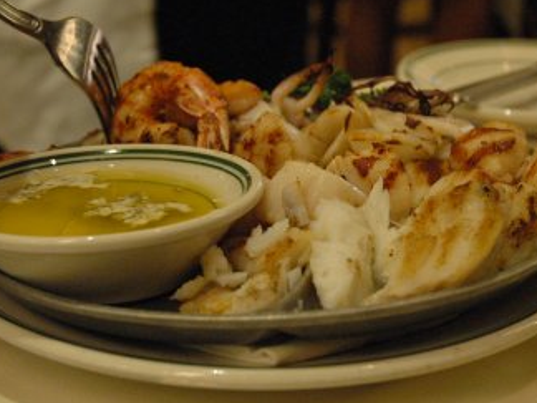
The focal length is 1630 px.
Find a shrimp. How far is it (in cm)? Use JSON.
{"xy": [171, 108], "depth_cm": 76.5}
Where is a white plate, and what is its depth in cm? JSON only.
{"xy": [227, 375], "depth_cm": 58.9}
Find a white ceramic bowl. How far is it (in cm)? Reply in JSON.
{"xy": [108, 251], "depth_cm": 61.8}
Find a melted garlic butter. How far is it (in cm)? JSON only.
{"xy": [88, 203], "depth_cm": 67.9}
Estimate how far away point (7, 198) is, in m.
0.685
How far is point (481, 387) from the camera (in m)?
0.621
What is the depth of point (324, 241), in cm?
64.0
